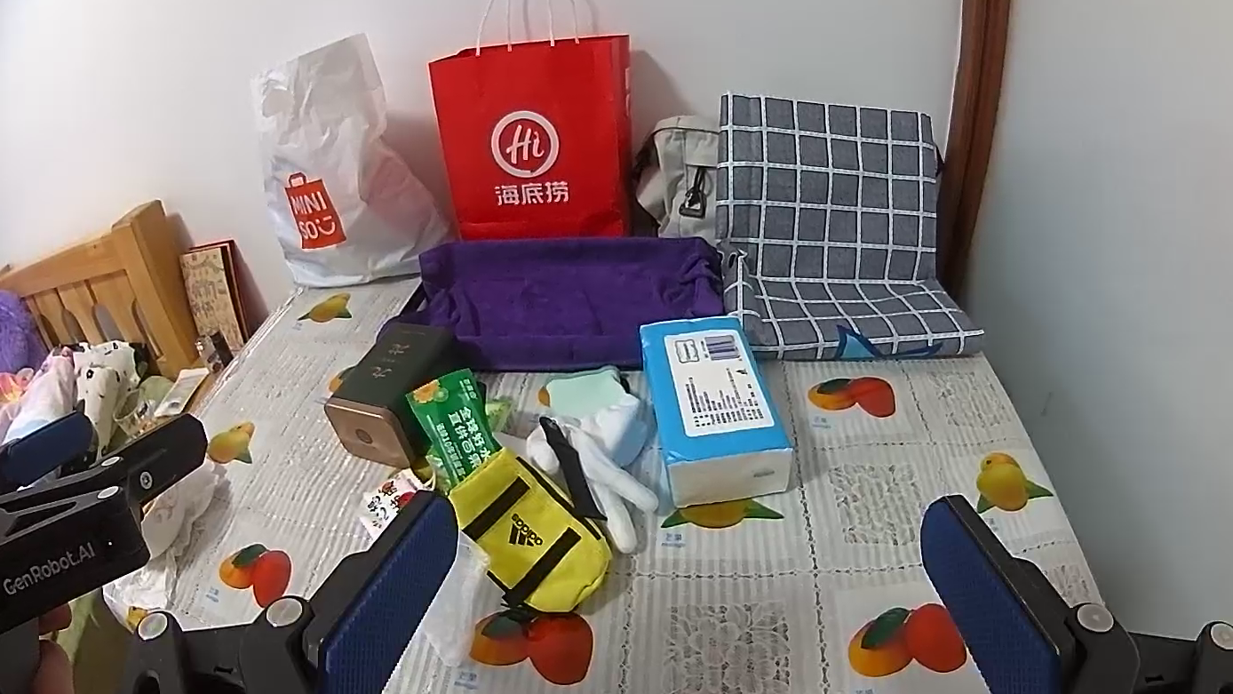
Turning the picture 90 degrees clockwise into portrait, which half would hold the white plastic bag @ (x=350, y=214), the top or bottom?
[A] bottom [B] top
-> B
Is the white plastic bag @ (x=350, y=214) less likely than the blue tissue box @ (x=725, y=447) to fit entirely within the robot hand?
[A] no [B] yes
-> B
